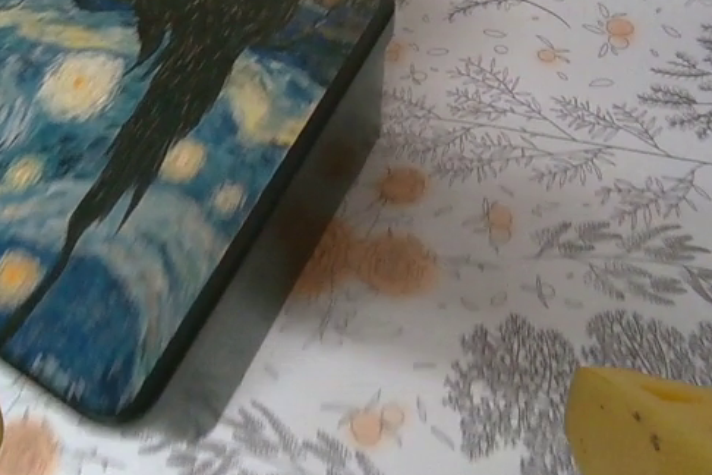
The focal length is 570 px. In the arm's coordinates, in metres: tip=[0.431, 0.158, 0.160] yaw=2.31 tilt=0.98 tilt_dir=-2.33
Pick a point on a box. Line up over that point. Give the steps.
Box: at (91, 118)
Going straight down, the gripper lands at: (325, 466)
Offset right in the image ~ -0.071 m
Offset up in the image ~ 0.104 m
Image right, in the arm's axes = (cos(yaw), sin(yaw)) = (cos(2.31), sin(2.31)) = (-0.674, 0.739)
Image up, in the arm's axes = (-sin(yaw), cos(yaw)) = (-0.739, -0.674)
Move = offset right * image right + offset up * image up = -0.071 * (-0.674, 0.739) + 0.104 * (-0.739, -0.674) = (-0.029, -0.123) m
New position = tip + move = (0.431, 0.158) + (-0.029, -0.123) = (0.402, 0.035) m
Distance to move = sqrt((-0.029)**2 + (-0.123)**2) = 0.126 m
Already lined up (within 0.02 m)? 0.126 >= 0.02, so no
